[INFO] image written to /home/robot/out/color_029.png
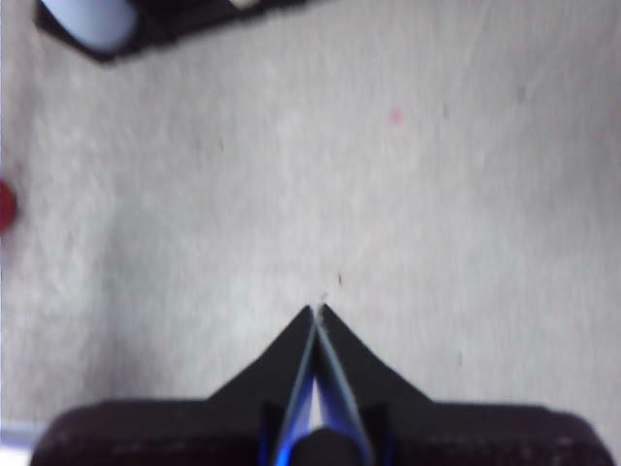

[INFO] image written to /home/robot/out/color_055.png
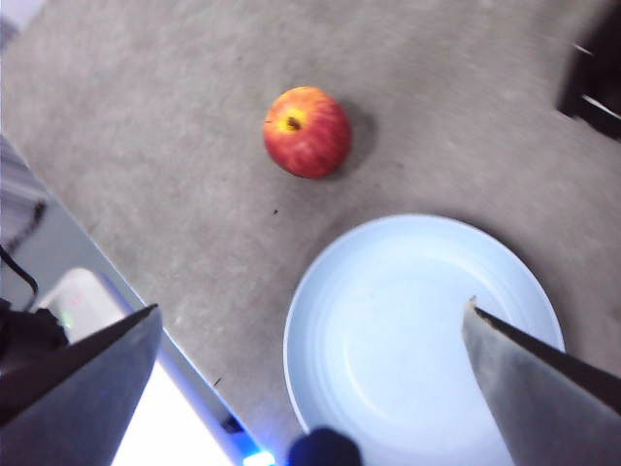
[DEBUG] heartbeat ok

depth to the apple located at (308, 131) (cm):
34.5
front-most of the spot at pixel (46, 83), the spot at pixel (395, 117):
spot at pixel (395, 117)
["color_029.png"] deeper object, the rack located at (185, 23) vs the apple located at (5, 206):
apple
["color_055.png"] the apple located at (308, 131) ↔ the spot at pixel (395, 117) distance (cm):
9.1
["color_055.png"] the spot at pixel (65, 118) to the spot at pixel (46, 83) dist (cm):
7.1
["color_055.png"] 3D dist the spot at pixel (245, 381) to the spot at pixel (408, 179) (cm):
22.3
